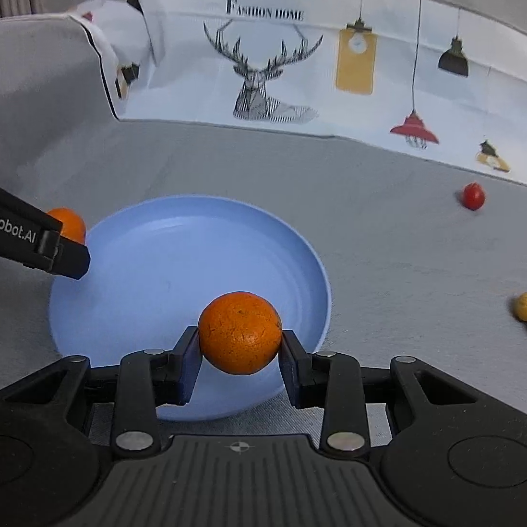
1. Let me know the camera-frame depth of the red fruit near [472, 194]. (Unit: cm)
34.9cm
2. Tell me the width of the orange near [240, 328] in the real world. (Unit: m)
0.030m
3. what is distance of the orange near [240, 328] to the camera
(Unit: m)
0.127m
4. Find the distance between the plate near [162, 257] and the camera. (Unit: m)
0.283m
